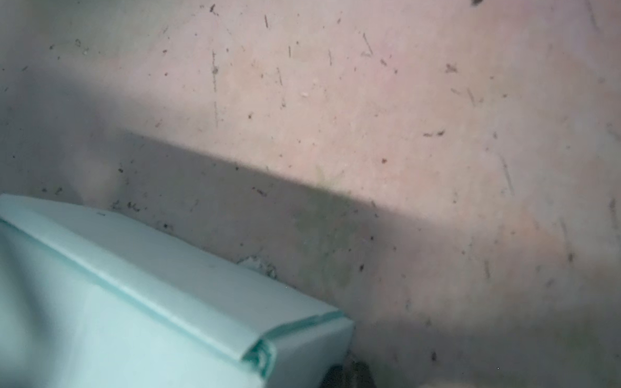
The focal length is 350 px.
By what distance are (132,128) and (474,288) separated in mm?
145

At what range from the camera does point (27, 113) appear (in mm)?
198

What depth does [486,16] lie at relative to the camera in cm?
9.7

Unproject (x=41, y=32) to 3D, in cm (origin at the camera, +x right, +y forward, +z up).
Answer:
(-14.4, 20.5, 8.3)

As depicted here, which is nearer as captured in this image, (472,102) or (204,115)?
(472,102)

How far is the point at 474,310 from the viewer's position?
3.49 inches

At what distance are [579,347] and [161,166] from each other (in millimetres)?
146

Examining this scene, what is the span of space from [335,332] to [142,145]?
0.111 metres

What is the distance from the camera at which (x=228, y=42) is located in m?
0.141

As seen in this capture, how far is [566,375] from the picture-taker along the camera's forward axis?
0.257 feet

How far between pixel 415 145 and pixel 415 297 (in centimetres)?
4.0

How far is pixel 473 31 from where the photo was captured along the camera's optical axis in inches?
3.88

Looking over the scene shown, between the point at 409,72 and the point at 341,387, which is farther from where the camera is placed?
the point at 409,72

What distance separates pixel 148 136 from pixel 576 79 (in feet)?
0.499

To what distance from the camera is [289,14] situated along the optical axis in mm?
130

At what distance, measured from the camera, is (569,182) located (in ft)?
0.272

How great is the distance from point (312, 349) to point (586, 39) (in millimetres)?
100

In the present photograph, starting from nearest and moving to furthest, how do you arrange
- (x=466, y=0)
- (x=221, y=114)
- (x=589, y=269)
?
(x=589, y=269) < (x=466, y=0) < (x=221, y=114)

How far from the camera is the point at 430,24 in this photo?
0.105 meters

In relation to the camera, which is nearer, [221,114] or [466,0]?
[466,0]

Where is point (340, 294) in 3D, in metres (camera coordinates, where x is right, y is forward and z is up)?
(0.010, 0.106, -0.028)

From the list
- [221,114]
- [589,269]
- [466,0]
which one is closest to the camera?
[589,269]

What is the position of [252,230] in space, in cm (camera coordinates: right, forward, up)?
(-1.9, 12.4, -1.1)
